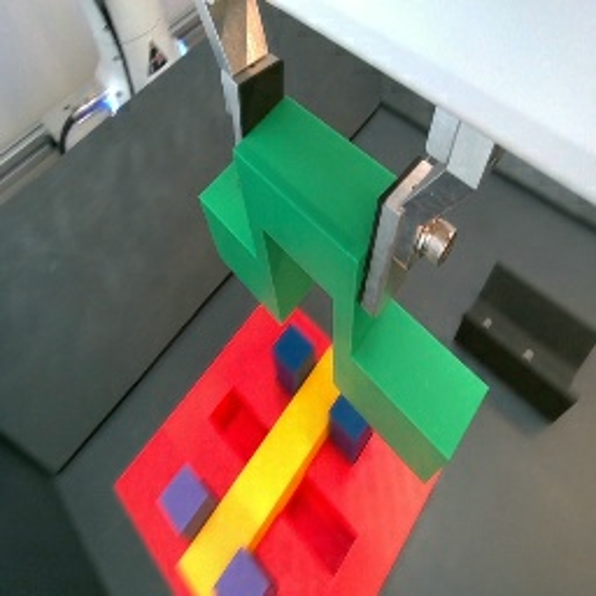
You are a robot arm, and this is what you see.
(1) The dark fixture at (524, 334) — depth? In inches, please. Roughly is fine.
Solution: 17 in
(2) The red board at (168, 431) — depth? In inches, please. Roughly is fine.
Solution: 15 in
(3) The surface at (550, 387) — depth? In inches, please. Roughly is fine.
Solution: 15 in
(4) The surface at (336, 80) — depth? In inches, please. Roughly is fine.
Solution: 23 in
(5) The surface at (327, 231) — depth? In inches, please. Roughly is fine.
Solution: 5 in
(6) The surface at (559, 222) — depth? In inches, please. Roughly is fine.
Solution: 20 in
